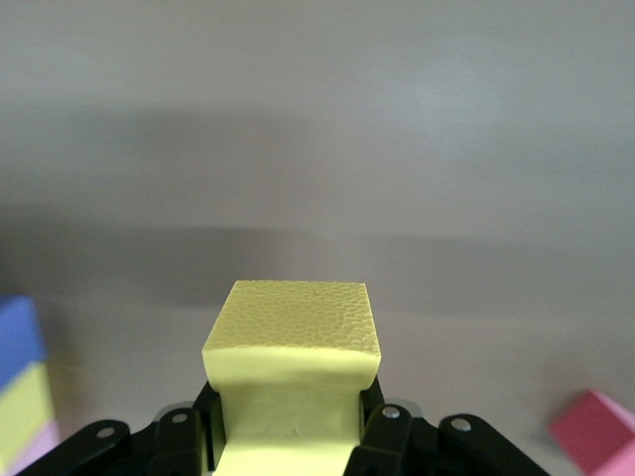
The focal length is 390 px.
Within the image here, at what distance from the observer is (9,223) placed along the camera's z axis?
296mm

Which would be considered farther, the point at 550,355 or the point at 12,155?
the point at 550,355

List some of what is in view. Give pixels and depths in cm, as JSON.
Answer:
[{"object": "red cube", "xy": [595, 430], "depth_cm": 34.1}, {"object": "yellow block", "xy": [293, 373], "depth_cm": 12.5}]

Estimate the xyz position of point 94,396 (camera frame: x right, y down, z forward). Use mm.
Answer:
(-206, 144, 348)

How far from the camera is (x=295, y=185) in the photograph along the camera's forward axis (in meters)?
0.29

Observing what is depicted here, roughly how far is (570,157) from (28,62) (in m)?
0.40

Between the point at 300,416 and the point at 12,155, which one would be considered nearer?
the point at 300,416

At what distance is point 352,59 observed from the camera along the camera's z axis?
26.7 cm

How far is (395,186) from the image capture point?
29.6cm

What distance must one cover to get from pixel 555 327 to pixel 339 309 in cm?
27.8

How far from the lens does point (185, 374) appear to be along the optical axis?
0.34 metres

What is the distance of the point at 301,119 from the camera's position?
27.9 cm

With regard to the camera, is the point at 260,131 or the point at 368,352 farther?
the point at 260,131

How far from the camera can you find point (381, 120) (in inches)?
11.04

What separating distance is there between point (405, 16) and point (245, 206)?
176 millimetres

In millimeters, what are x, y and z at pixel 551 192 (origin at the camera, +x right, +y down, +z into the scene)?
(183, -37, 301)

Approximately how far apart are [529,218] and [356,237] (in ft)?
0.46

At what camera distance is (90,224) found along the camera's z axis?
29.8 centimetres
